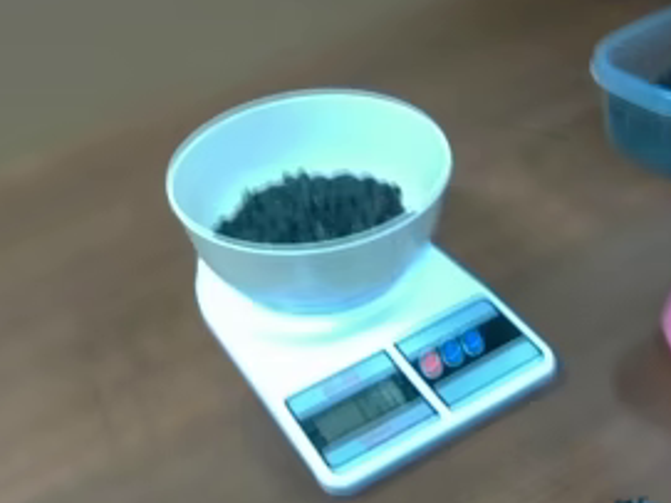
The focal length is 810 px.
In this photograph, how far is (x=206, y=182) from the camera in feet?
1.676

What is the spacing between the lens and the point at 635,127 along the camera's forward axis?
601mm

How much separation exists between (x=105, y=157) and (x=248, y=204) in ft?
0.733

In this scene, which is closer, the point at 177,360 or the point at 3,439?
the point at 3,439

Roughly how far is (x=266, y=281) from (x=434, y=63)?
406mm

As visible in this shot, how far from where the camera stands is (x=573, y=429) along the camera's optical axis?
44.2 cm

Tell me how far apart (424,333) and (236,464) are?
5.15 inches

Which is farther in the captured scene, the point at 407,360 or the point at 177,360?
the point at 177,360

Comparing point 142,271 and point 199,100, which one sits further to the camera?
point 199,100

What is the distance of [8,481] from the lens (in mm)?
439

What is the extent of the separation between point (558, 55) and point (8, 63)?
494 millimetres

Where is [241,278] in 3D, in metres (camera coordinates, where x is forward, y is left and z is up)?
(0.445, 0.053, -0.015)

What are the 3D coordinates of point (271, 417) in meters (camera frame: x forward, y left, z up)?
(0.462, 0.038, -0.096)

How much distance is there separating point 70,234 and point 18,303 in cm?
8.1

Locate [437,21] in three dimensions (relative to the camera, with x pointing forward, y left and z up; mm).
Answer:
(841, -102, 237)

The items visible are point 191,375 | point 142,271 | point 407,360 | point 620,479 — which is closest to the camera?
point 620,479

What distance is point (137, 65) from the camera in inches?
29.07

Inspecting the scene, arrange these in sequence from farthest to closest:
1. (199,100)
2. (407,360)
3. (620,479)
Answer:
(199,100) → (407,360) → (620,479)

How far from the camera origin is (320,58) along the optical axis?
80.2 centimetres

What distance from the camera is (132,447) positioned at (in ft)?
1.482

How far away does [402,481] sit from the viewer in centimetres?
42.3

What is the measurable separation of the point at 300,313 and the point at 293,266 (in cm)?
4.5

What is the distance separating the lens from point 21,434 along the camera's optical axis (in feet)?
1.520
